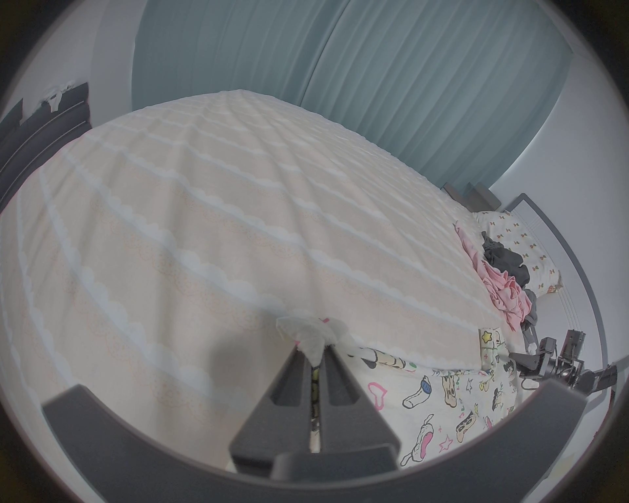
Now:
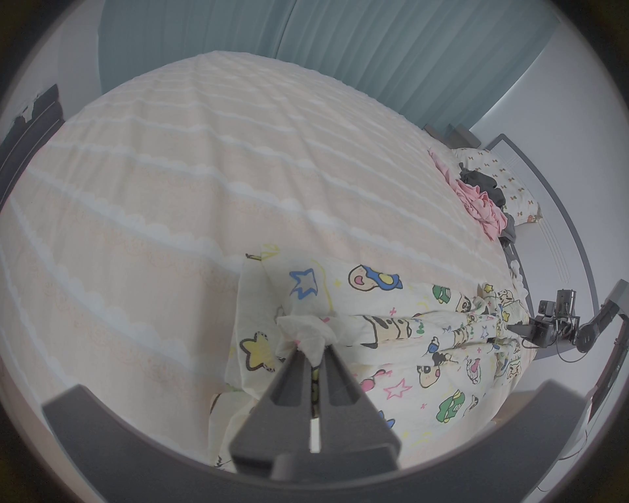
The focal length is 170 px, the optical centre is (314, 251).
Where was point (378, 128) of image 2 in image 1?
[405, 205]
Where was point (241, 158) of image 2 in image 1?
[202, 313]
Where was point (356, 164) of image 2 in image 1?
[379, 294]
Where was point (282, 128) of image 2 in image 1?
[280, 232]
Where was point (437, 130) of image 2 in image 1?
[456, 189]
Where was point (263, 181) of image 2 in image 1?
[229, 371]
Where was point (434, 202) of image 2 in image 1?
[464, 317]
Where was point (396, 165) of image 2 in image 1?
[427, 271]
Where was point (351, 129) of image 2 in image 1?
[376, 217]
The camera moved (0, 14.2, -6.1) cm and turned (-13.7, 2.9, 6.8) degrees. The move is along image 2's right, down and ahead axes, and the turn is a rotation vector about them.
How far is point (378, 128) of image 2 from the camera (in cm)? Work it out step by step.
Same point in image 1: (405, 205)
Lens distortion: too large to triangulate
Depth ≈ 43.8 cm
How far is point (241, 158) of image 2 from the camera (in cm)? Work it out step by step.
Same point in image 1: (202, 313)
Lens distortion: too large to triangulate
Depth ≈ 17.8 cm
